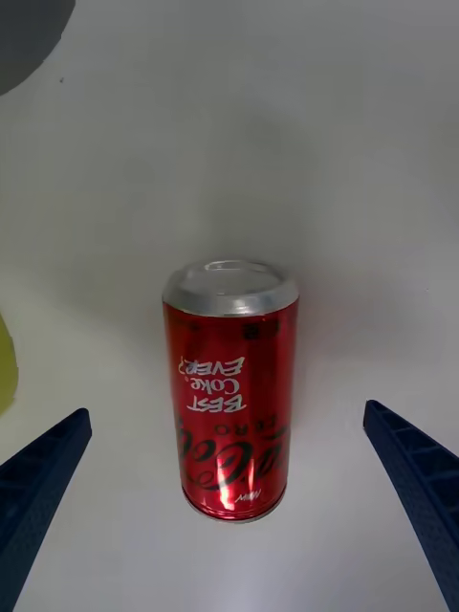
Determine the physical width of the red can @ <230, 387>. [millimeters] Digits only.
49
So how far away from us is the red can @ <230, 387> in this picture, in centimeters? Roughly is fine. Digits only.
14
